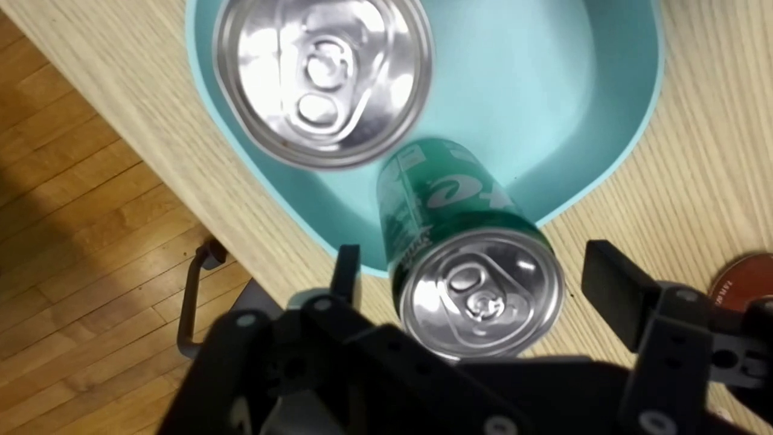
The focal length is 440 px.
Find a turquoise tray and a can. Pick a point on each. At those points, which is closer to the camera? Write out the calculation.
Turquoise tray: at (546, 82), depth ≈ 22.6 cm
Can: at (323, 61), depth ≈ 11.0 cm
Depths: 11.0 < 22.6
Closer: can
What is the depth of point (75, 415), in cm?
117.4
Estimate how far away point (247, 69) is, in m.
0.109
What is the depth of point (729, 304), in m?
0.270
